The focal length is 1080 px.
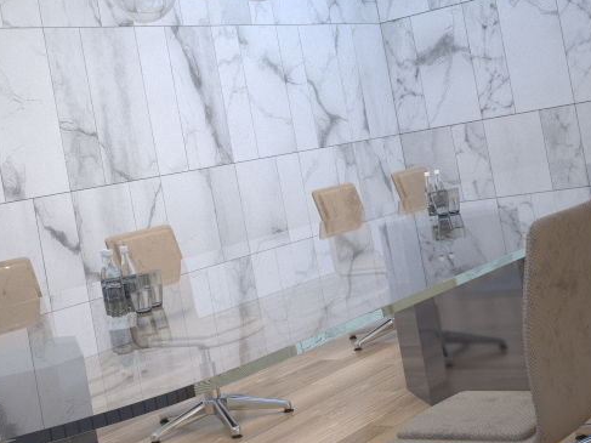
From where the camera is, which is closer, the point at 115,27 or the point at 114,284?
the point at 114,284

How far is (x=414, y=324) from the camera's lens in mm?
5074

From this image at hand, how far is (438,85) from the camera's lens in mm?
11660

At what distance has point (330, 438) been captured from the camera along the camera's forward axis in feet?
15.7

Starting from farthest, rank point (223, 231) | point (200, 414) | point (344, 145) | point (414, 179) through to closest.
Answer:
point (344, 145) → point (223, 231) → point (414, 179) → point (200, 414)

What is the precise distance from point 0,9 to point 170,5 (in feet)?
11.4

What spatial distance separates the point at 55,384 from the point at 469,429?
112cm

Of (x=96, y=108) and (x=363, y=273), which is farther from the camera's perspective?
(x=96, y=108)

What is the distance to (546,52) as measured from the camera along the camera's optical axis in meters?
10.9

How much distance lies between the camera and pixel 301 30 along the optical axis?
35.0 ft

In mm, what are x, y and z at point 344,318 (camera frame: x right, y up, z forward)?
(116, -234, 2649)

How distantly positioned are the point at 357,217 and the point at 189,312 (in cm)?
288

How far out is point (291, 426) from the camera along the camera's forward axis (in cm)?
509

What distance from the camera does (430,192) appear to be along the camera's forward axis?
17.1ft

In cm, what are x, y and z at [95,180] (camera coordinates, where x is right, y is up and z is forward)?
(-154, 31, 819)

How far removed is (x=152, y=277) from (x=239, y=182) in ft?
20.3

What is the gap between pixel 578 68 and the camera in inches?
424

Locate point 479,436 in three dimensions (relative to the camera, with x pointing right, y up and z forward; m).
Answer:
(0.47, -0.55, 2.86)

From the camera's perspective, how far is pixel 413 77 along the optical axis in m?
11.8

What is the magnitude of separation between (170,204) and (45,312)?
16.4ft

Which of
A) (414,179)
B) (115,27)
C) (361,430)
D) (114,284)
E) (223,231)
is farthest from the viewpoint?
(223,231)

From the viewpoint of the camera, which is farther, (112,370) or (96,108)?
(96,108)

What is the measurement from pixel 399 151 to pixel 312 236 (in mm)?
6828
